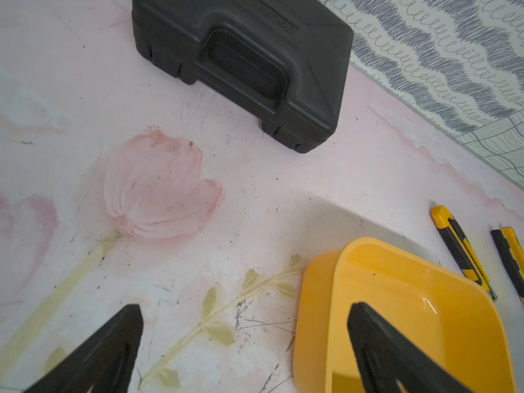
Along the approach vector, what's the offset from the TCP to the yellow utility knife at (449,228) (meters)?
Along where the gripper points, the separation between its tips and the yellow utility knife at (449,228) is 0.220 m.

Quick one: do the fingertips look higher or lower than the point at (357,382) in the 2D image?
In the 2D image, the fingertips appear higher than the point at (357,382).

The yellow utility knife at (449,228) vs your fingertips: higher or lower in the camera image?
The yellow utility knife at (449,228) is higher in the camera image.

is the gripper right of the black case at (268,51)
No.

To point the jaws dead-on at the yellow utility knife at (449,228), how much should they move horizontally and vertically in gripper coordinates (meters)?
The in-plane displacement from the gripper axis to the yellow utility knife at (449,228) amounts to 0.319 m right and 0.116 m down.

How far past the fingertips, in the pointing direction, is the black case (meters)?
Along the gripper's pointing direction, the black case lies ahead of the fingertips by 0.211 m.

